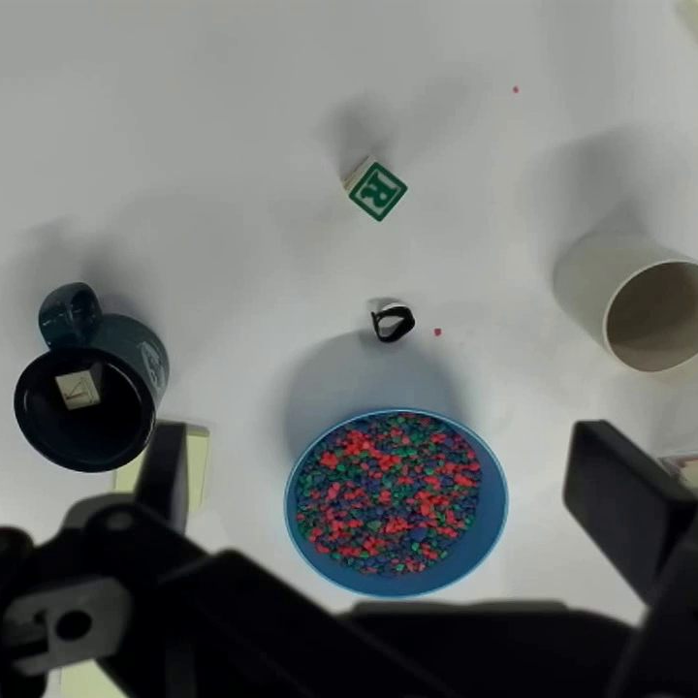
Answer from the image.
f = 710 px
Input: With the gripper opened to 4.1 centimetres, will the black cup at <85, 415> fit between the fingers? Return a boolean.
Output: false
Input: Who is nearer to the camera, the black cup at <85, 415> or the green-lettered block at <374, 187>?
Output: the green-lettered block
